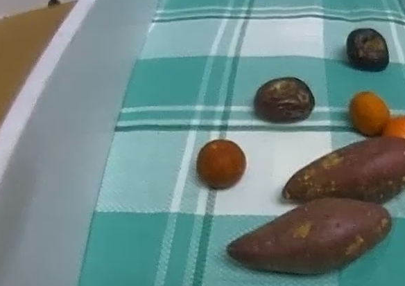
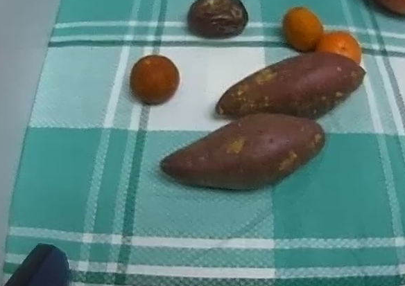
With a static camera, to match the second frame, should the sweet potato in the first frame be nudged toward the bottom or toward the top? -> toward the top
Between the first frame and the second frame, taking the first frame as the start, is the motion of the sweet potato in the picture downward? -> no
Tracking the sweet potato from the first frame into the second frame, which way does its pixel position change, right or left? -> left
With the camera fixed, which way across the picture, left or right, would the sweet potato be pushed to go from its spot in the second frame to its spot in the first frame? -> right
